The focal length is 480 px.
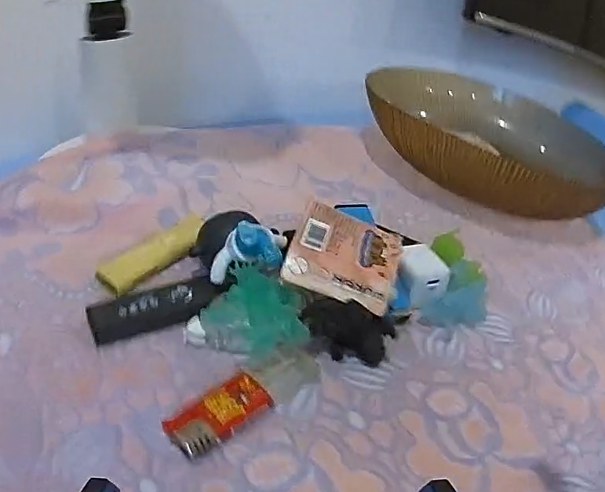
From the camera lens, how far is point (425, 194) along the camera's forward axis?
408 mm

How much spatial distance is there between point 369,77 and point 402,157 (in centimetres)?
9.1

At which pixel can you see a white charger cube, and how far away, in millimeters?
[424, 280], 271 millimeters

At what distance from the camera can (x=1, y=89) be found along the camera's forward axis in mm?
377

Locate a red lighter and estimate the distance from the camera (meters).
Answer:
(220, 416), 0.191 meters

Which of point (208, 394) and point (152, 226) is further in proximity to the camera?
point (152, 226)

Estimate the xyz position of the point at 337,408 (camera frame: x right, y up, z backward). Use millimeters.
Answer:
(17, -75, -214)

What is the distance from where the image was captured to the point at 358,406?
0.216 metres

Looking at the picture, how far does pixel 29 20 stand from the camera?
0.356m

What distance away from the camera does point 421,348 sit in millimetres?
256

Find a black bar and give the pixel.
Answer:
(150, 311)

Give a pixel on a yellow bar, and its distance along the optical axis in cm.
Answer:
(150, 255), 27.6 cm

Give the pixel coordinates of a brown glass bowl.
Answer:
[491, 165]

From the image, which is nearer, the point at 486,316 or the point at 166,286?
the point at 166,286

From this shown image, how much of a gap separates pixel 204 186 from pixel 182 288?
0.386ft

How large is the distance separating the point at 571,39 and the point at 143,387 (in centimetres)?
63.2

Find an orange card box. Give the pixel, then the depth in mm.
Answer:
[342, 255], 242 mm

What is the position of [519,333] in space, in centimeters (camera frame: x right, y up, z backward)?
(13.7, -4.9, -27.8)

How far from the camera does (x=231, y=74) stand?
0.491m

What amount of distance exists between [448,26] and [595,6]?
0.216 metres

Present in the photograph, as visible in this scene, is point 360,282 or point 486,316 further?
point 486,316

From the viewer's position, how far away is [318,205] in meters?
0.264

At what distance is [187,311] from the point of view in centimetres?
24.5
